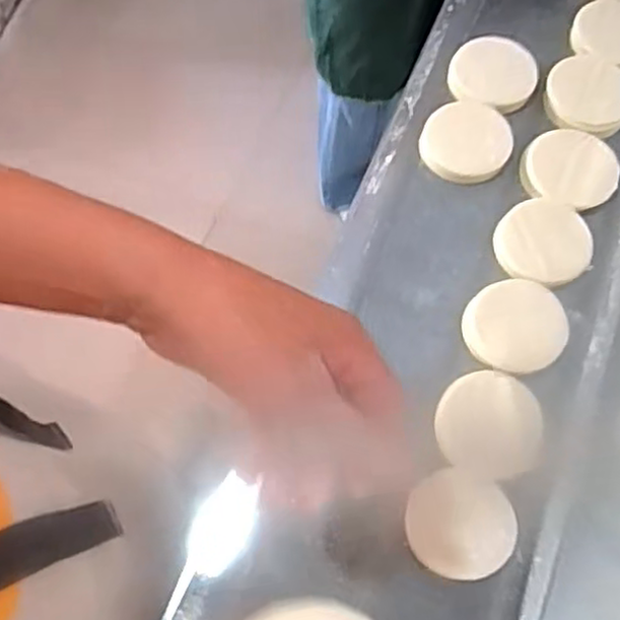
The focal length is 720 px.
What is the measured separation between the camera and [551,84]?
0.760 metres

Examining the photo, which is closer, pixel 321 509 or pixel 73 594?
pixel 73 594

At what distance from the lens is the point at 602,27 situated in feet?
2.561

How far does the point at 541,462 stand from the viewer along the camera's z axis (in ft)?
1.969

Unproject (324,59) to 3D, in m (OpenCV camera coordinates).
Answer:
(0.025, -0.445, 1.280)

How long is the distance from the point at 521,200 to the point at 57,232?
502mm

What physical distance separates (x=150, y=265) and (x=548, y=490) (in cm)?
42.6

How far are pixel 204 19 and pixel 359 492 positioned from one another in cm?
180.1

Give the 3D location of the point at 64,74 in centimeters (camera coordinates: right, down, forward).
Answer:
(-69.1, -66.2, 202.5)

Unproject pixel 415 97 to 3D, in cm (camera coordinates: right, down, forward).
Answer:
(11.2, -22.5, 76.4)

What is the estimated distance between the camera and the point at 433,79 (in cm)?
76.7

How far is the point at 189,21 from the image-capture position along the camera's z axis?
6.827ft

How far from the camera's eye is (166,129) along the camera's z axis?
205.9 cm

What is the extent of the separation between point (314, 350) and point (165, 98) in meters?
1.884

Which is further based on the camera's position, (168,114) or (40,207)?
(168,114)

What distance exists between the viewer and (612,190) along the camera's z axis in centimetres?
69.7

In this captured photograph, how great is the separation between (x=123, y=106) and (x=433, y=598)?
1784mm

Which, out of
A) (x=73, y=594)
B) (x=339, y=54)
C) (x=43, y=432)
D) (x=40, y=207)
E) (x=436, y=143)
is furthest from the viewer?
(x=339, y=54)

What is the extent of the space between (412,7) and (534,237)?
22.66 inches

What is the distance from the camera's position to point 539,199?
2.266ft

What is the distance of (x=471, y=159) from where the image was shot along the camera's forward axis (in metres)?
0.713

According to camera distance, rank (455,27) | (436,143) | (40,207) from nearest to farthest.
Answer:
(40,207) → (436,143) → (455,27)

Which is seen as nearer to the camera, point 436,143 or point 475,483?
point 475,483
